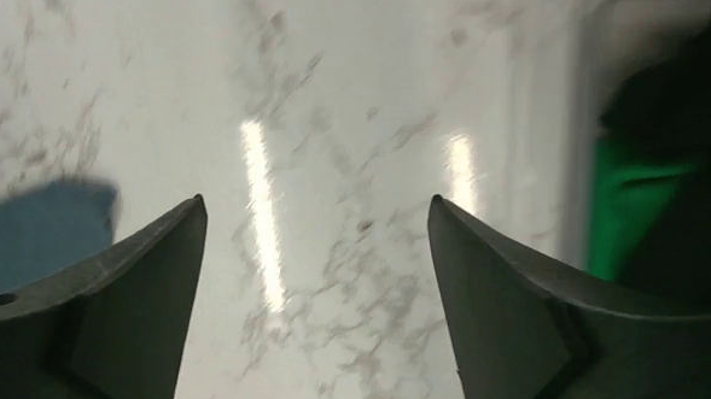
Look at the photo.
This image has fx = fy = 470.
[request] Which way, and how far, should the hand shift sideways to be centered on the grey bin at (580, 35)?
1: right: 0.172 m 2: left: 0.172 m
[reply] 1: right: 0.172 m
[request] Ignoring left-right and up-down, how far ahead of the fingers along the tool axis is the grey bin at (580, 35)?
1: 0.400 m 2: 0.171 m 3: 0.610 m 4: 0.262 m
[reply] 2: 0.171 m
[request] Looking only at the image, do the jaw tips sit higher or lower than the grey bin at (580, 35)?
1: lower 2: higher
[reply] 1: lower
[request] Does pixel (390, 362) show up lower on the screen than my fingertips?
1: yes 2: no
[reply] 1: yes
